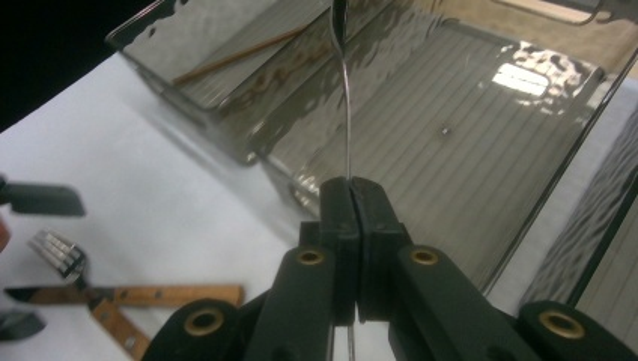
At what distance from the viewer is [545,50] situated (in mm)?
296

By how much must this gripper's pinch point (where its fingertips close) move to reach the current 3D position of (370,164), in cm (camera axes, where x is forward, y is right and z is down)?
(15.3, 3.4, -1.9)

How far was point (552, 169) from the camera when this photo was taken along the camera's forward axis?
0.242 meters

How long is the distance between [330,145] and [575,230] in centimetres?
17.8

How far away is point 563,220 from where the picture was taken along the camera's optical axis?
224 mm

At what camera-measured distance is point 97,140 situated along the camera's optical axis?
32.9cm

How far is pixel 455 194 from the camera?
0.243 m

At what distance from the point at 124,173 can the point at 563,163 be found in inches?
14.41

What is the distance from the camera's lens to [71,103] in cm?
36.2

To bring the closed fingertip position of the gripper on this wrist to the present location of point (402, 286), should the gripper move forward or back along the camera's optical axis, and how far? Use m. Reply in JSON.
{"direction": "back", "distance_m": 0.045}

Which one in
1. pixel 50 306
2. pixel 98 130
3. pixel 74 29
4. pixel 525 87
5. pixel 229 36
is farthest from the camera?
pixel 74 29

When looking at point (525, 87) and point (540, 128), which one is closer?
point (540, 128)

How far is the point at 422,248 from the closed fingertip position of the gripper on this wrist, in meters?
0.043

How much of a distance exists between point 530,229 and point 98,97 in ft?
1.419

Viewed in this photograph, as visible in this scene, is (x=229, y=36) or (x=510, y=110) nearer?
(x=510, y=110)

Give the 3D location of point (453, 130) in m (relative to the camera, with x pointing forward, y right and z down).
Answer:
(0.271, 0.112, -0.042)

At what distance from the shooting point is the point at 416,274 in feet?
0.211

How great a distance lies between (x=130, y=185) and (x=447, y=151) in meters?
0.277

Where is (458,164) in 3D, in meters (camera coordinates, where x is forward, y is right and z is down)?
(0.254, 0.109, -0.012)

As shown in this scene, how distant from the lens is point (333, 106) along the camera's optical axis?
0.259 meters

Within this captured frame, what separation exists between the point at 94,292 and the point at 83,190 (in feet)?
0.348

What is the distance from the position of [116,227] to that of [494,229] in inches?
11.69

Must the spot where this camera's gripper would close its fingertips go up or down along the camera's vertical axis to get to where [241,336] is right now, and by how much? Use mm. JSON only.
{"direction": "down", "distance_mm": 20}

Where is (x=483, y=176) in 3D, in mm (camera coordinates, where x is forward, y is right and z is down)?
(247, 125, -3)

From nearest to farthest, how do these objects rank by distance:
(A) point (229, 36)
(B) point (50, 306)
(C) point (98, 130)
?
(B) point (50, 306), (C) point (98, 130), (A) point (229, 36)

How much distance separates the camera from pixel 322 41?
0.264 m

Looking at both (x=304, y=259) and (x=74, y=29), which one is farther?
(x=74, y=29)
